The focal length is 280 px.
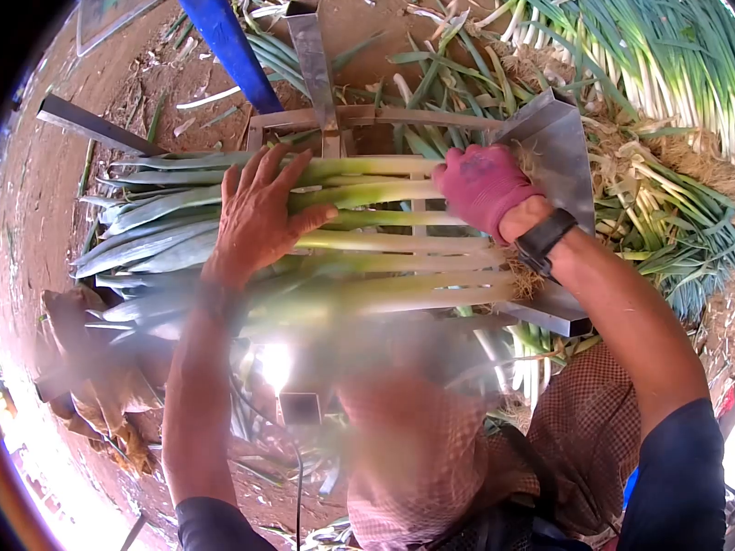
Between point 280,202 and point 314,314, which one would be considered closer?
point 280,202

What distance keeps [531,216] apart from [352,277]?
0.219m

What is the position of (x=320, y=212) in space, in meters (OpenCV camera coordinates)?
(-0.052, -0.069, 0.300)

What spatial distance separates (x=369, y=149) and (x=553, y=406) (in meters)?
0.711

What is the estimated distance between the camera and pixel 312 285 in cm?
35.0

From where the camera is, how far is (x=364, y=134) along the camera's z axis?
639mm

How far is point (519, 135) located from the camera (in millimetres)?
329

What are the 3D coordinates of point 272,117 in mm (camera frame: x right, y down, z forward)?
(-150, -235, 359)

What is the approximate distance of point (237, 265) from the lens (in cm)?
24.8

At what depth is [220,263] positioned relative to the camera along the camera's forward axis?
241mm

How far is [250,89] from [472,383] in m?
0.817

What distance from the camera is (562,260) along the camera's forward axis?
0.655 feet

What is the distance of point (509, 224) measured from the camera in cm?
23.8

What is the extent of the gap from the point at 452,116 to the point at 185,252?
16.74 inches

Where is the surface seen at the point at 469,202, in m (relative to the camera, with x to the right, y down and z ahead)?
(0.100, -0.073, 0.259)

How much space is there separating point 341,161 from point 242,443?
2.771ft

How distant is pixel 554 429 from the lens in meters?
0.357

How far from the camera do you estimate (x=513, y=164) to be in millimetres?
240

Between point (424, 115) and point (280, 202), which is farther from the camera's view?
point (424, 115)

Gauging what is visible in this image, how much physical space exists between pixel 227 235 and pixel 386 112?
0.282 m
